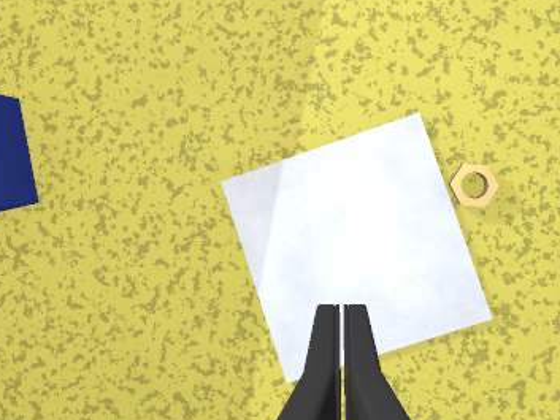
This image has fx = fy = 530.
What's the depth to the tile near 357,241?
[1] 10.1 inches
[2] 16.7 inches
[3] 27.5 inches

1

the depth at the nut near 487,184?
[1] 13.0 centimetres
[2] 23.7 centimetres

2

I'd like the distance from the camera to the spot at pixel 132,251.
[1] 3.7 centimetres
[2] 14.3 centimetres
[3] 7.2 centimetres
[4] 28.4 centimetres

4

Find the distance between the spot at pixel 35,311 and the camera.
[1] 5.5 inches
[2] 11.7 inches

2

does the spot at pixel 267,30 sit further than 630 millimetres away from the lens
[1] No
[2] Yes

1

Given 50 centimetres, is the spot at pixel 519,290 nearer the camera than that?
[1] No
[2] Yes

2

